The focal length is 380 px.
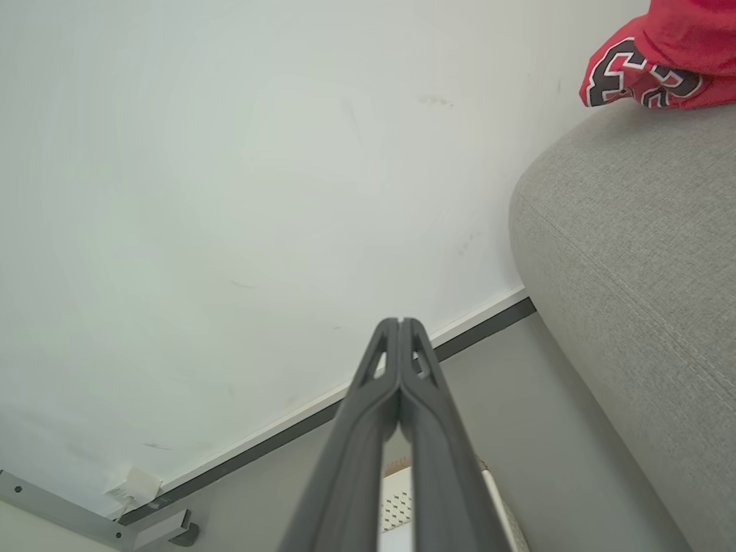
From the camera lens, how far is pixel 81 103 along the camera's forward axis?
53.5 centimetres

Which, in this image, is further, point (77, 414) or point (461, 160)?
point (77, 414)

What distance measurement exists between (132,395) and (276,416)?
0.981 ft

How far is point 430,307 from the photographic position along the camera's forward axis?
2.317ft

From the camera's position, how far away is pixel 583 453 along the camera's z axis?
468 millimetres

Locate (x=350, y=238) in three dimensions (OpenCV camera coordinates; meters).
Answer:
(-0.029, -0.062, 0.634)

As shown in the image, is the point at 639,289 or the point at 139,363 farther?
the point at 139,363

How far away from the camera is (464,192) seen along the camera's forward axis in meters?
0.597

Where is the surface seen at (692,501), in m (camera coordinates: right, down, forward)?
(0.191, 0.133, 0.185)

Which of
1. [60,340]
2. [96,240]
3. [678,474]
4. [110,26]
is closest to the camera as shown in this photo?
[678,474]

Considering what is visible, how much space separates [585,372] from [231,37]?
571mm

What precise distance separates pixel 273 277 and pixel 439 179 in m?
0.326

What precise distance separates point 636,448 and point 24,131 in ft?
2.700

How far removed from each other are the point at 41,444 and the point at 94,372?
1.022 feet

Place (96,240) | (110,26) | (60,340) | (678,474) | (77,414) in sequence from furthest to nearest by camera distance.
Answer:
(77,414), (60,340), (96,240), (110,26), (678,474)

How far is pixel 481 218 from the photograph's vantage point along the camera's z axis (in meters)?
0.617

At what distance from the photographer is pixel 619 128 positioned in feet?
1.097

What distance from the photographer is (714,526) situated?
17.0cm

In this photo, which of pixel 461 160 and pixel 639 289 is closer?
pixel 639 289

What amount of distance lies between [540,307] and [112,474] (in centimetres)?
109.1

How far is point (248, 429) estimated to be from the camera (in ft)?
2.831

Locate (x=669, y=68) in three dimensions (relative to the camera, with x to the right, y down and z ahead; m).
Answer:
(0.221, -0.154, 0.256)

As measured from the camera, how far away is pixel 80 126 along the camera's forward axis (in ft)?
1.801
